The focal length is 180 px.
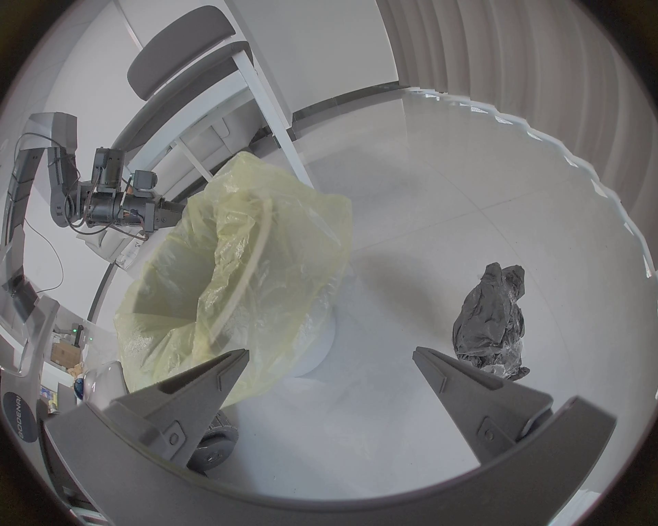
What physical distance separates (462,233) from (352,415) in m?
0.39

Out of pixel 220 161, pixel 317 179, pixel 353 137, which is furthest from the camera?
pixel 220 161

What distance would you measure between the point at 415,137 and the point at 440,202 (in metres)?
0.42

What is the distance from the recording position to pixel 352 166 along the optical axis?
0.58 meters

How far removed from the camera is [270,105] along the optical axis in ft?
0.87

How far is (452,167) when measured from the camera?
424mm

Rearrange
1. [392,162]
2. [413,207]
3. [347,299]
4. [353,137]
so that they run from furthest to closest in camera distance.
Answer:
[353,137] > [392,162] > [413,207] > [347,299]

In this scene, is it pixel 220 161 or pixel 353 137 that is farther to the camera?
pixel 220 161

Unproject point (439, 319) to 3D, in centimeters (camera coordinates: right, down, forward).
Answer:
(17.9, 9.0, 25.1)

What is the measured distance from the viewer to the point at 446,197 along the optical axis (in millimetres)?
374

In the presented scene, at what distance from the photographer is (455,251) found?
0.982ft

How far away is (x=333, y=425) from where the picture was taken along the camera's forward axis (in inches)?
8.42

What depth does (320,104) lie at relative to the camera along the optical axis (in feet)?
4.42

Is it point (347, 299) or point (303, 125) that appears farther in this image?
point (303, 125)

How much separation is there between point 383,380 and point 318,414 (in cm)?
11.8

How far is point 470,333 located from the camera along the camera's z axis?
0.452 feet

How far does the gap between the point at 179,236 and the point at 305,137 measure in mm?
1100

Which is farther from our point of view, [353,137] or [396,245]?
[353,137]

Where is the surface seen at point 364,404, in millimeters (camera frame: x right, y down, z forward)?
(54, 211, 220)

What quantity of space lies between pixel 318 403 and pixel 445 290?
0.928ft

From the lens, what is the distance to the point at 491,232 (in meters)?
0.29

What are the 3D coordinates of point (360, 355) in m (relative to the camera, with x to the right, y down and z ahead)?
(0.051, 0.149, 0.265)

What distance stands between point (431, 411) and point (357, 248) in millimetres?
325
